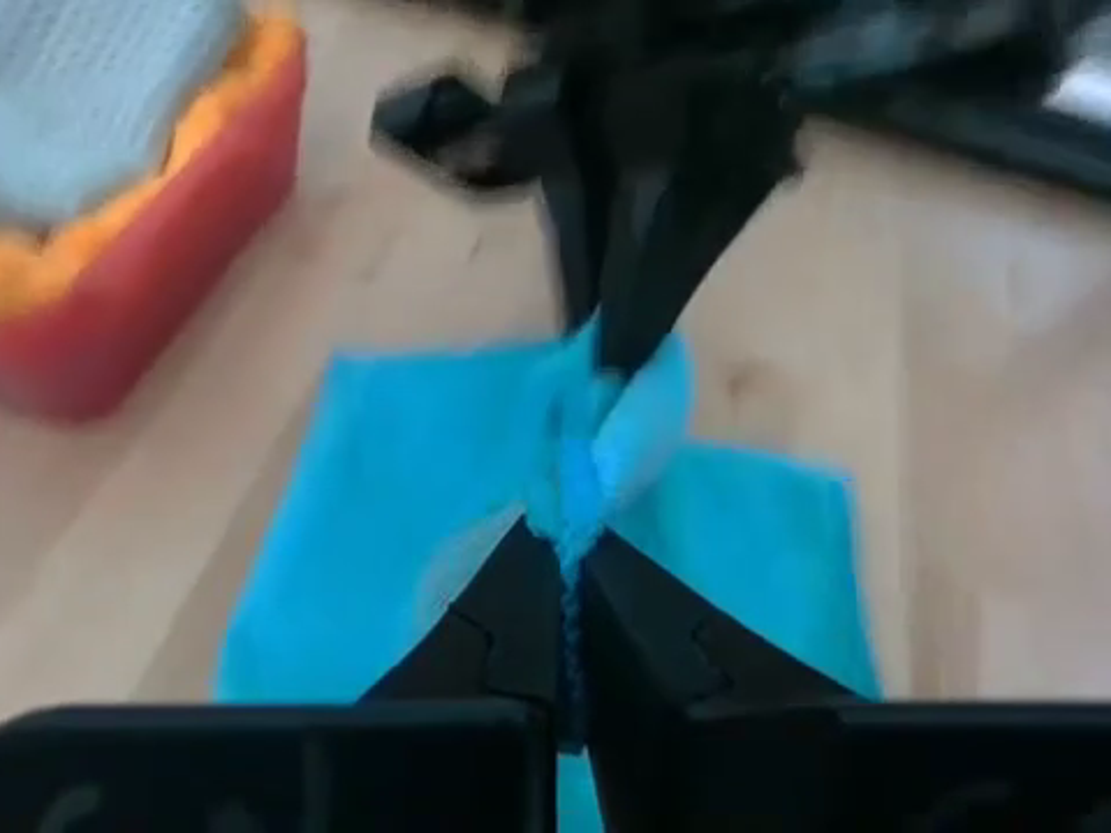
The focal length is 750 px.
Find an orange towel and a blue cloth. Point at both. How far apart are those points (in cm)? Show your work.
Orange towel: at (1, 274), depth ≈ 20.7 cm
Blue cloth: at (452, 440), depth ≈ 27.6 cm
Offset in the image plane ≈ 13.2 cm
Depth offset = 27.6 − 20.7 = 6.9 cm
Distance = √(offset in the image plane² + depth offset²) = √(13.2² + 6.9²) = 14.9 cm
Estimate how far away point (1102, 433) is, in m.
0.33
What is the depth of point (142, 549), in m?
0.24
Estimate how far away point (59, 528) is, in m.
0.24
